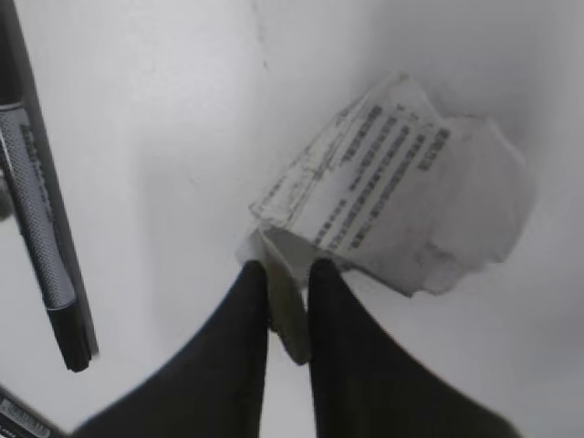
Distance of the pen near (40, 200) from the lens, in m?
Close to 0.126 meters.

How far away does the white tabletop near (155, 109) sit from the point where this was shot, in m?
I'd say 0.120 meters.

I want to know how far the paper near (393, 196) is from the camera. In m, please.
Maybe 0.109 meters.

Tell me how far into the scene pixel (57, 373) sits, measured from the camera. In m, please.
0.160 meters from the camera.

How far is pixel (325, 252) from me, looking through this camera, in m?
0.112 meters.

How far does pixel (425, 78) lie from the point of view of this shot, in m?
Looks like 0.118 meters.

Of pixel (375, 30) and pixel (243, 406), is the latter farther from the camera? Answer yes or no.
No

